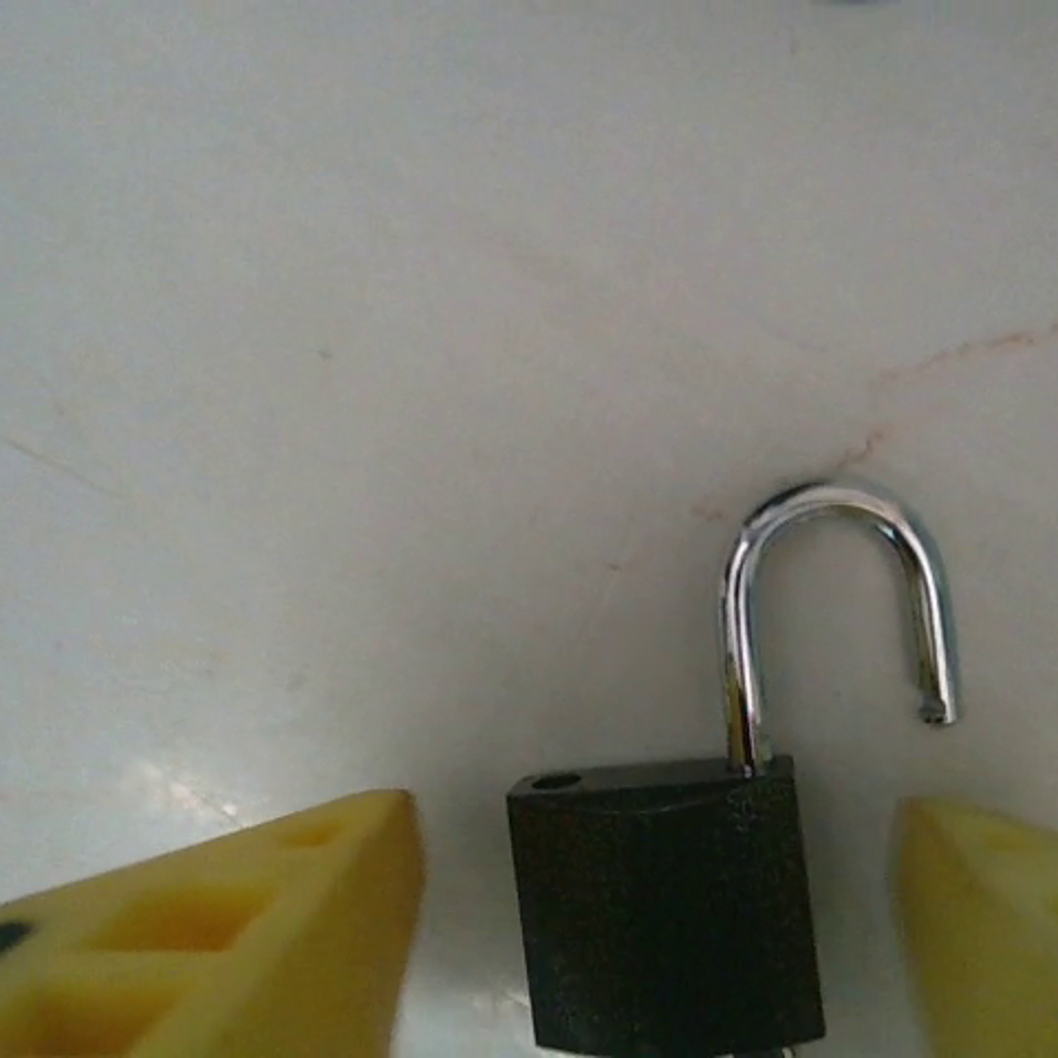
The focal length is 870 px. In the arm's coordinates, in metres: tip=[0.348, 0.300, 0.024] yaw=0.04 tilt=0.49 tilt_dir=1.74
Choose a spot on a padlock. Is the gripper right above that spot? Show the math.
Padlock: at (666, 913)
Spot straight below the gripper: (662, 838)
Gap right in the picture ≈ 0.001 m
Gap up in the picture ≈ -0.004 m
Picture right, in the arm's axes = (cos(yaw), sin(yaw)) = (cos(0.04), sin(0.04)) = (0.999, 0.040)
Picture up, in the arm's axes = (-sin(yaw), cos(yaw)) = (-0.040, 0.999)
Move = gap right × picture right + gap up × picture up = 0.001 × (0.999, 0.040) + (-0.004) × (-0.040, 0.999) = (0.001, -0.004) m
New position = tip + move = (0.348, 0.300) + (0.001, -0.004) = (0.349, 0.296) m
Length of the move = √(0.001² + (-0.004)²) = 0.004 m
Lined up (within 0.02 m)? 0.004 < 0.02, so yes
